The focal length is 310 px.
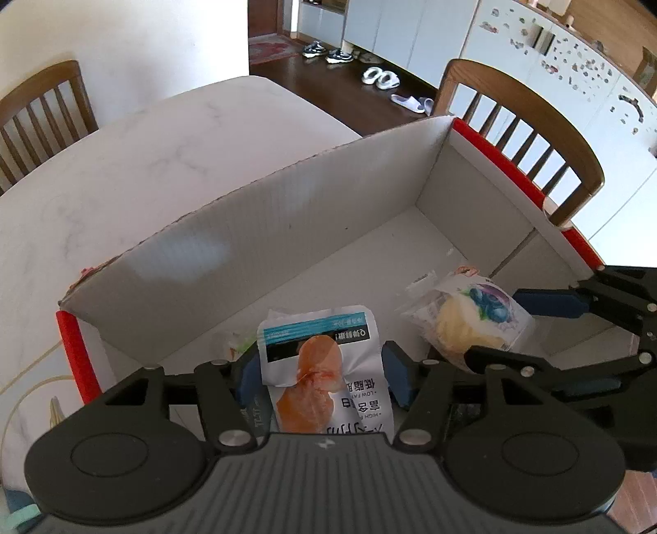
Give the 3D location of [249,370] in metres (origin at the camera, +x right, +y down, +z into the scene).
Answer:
(-0.030, 0.038, 0.114)

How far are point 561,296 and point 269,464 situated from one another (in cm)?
18.5

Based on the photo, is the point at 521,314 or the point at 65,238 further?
the point at 65,238

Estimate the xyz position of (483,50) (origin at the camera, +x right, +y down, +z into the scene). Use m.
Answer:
(0.872, -1.224, 1.200)

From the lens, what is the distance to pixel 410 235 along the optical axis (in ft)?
0.885

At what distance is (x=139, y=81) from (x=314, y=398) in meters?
1.123

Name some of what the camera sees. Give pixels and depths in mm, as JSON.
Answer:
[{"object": "chicken snack packet", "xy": [324, 369], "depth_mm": 141}]

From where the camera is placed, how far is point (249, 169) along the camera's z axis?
11.65 inches

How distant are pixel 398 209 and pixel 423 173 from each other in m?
0.042

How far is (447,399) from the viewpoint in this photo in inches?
2.93

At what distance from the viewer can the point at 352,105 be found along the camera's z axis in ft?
5.629

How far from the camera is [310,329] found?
0.151 meters

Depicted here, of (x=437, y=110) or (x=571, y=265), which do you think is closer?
(x=571, y=265)

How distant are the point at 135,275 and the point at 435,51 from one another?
2043 millimetres

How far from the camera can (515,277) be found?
0.223 meters

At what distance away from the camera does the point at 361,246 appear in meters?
0.258

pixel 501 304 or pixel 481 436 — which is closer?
pixel 481 436

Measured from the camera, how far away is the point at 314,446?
5.7 cm
